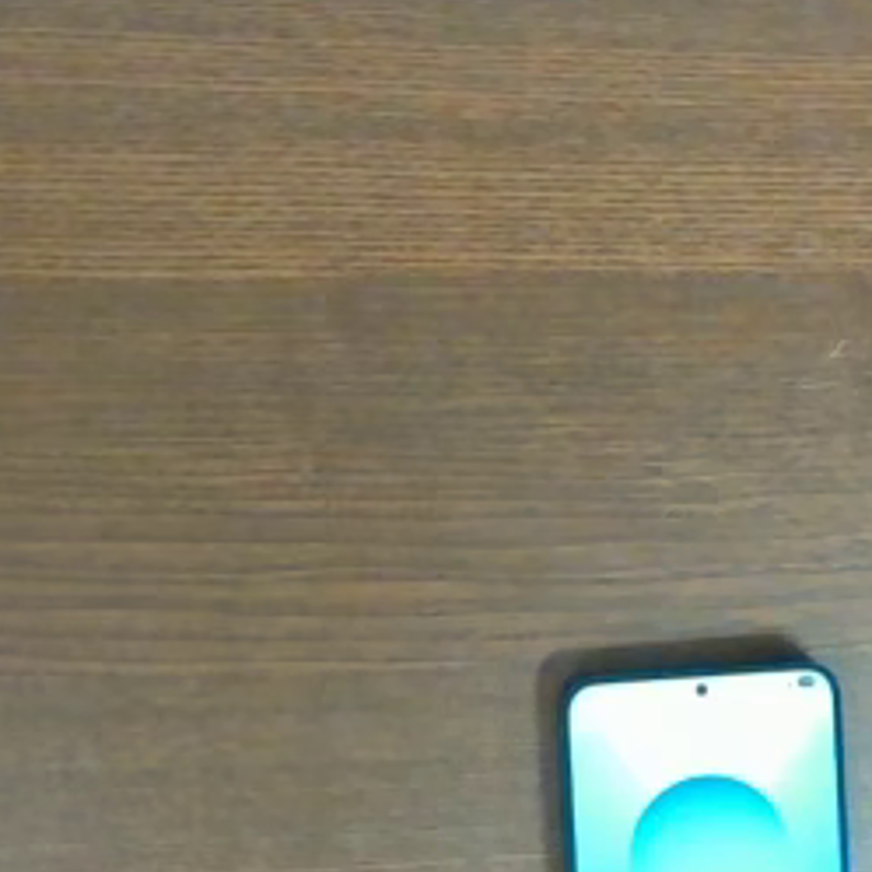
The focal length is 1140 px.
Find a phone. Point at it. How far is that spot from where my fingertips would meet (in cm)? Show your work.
Where the fingertips would meet: pixel (428, 814), depth ≈ 9.5 cm
Phone: pixel (705, 845), depth ≈ 30.0 cm
Forward = object depth - fingertip depth = 30.0 - 9.5 = 20.5 cm
Right of the fingertips ≈ 7.1 cm
Down from the fingertips ≈ 8.1 cm
Total distance = sqrt(forward^2 + right^2 + down^2) = sqrt(20.5^2 + 7.1^2 + 8.1^2) = 23.2 cm
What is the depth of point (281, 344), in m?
0.303
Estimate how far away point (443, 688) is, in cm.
30.4
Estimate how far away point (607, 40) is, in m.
0.312
